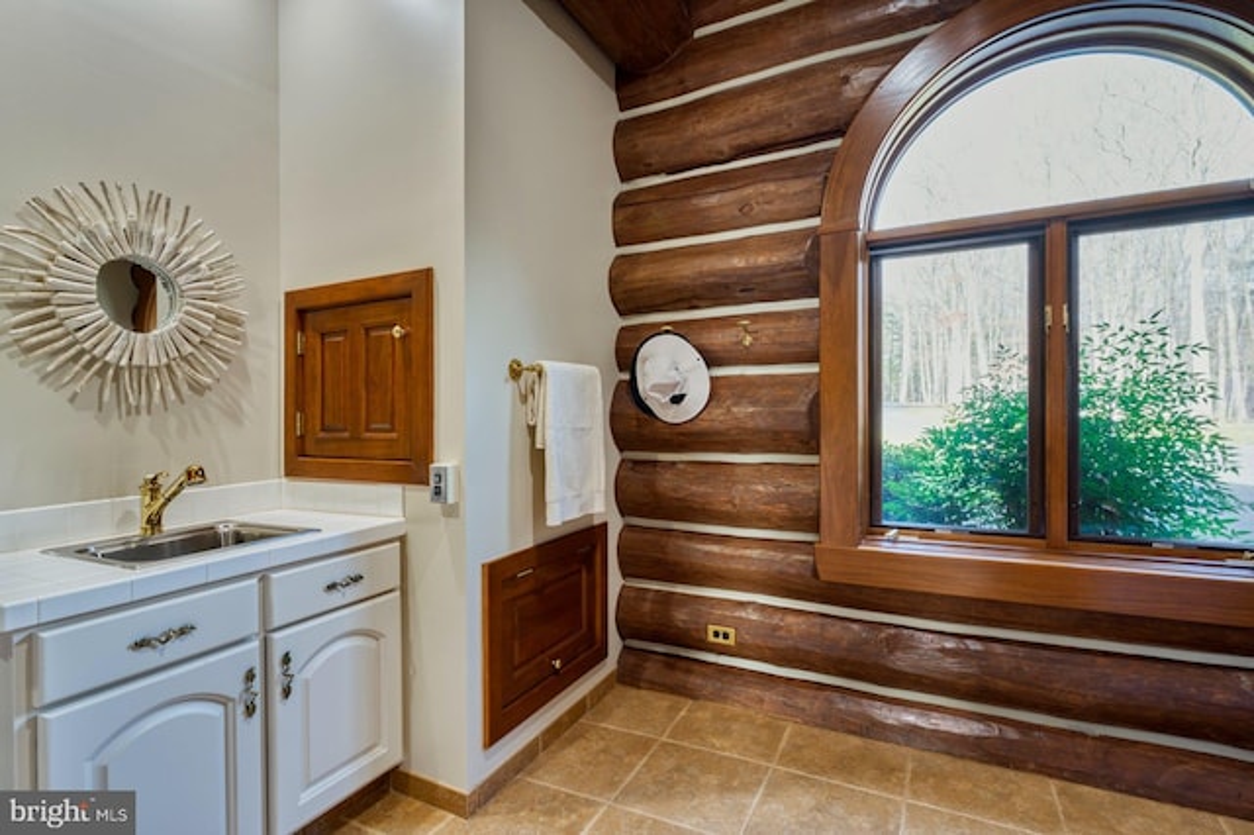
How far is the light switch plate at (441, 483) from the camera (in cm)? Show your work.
Edges: (443, 462), (443, 505)
Actual size ≈ 14.0 cm
Apparent size = 505 - 462 = 43 px
Focal length ≈ 590 px
Distance from the camera = focal length · actual size / apparent size = 590 · 14.0 / 43 = 192.1 cm
